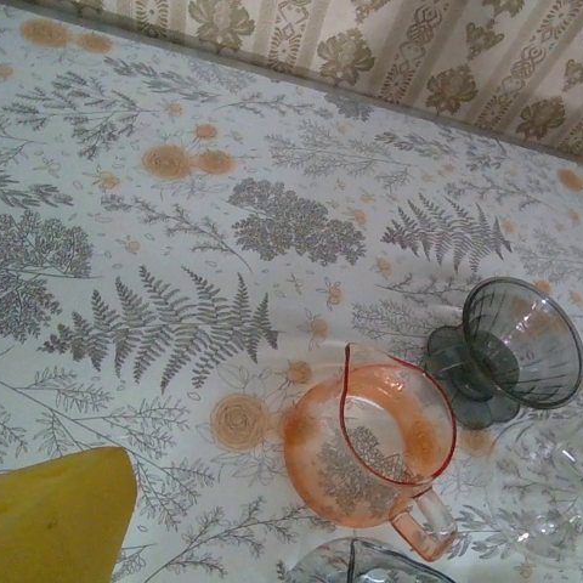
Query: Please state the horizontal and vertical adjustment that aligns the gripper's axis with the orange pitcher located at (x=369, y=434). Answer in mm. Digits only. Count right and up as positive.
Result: [6, -178]
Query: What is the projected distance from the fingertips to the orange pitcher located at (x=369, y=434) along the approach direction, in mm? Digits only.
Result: 203
